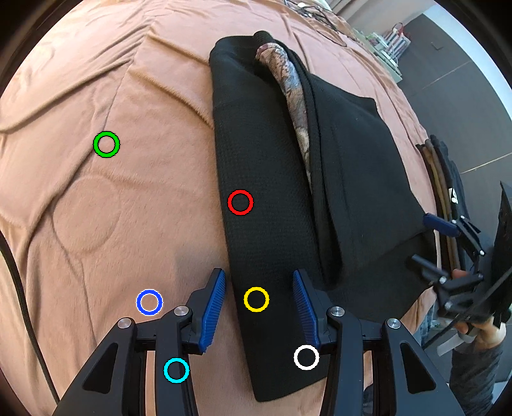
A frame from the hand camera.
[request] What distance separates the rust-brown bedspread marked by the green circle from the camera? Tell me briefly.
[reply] I'd say 9.8 cm.
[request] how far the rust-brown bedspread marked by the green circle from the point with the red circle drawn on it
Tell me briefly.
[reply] I get 10.5 cm.
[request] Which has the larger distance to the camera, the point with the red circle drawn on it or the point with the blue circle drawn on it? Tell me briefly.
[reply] My answer is the point with the red circle drawn on it.
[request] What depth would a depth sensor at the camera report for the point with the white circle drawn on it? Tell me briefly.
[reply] Roughly 11.6 cm.
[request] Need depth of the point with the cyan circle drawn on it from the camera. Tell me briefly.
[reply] I'd say 4.4 cm.
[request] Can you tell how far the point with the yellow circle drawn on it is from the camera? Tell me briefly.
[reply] Depth: 11.3 cm.
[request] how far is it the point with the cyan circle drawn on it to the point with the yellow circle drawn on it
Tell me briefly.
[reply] About 7.4 cm.
